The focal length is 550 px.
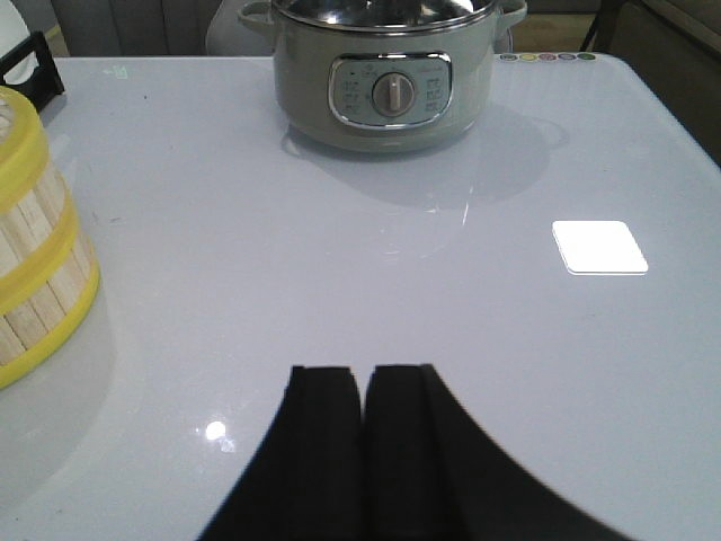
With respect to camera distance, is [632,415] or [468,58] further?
[468,58]

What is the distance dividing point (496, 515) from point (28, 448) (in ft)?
1.206

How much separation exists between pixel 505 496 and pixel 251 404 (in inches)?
12.49

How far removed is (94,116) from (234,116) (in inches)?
6.74

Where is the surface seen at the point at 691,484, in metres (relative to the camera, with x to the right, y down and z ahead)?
(0.197, 0.133, 0.329)

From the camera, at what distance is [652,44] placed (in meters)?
1.367

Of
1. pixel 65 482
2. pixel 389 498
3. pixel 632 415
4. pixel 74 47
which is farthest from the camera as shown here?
pixel 74 47

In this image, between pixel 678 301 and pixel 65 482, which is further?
pixel 678 301

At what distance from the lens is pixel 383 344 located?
0.404 metres

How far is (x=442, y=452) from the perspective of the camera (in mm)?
87

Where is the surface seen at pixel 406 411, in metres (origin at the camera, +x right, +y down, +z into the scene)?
(0.009, 0.028, 0.101)

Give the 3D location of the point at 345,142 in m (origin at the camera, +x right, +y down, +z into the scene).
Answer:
(-0.012, -0.119, 0.577)

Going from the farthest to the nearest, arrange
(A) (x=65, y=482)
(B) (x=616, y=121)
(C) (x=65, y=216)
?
(B) (x=616, y=121)
(C) (x=65, y=216)
(A) (x=65, y=482)

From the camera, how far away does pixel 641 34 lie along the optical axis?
4.646 feet

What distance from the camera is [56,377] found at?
1.287 feet

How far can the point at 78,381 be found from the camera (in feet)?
1.275

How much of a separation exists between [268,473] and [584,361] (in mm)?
359

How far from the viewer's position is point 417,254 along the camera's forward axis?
1.577 feet

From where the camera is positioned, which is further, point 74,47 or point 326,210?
point 74,47

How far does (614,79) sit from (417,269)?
1.577 ft

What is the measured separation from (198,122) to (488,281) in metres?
0.413

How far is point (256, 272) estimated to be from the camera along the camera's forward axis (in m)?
0.470

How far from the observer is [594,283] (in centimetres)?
45.3
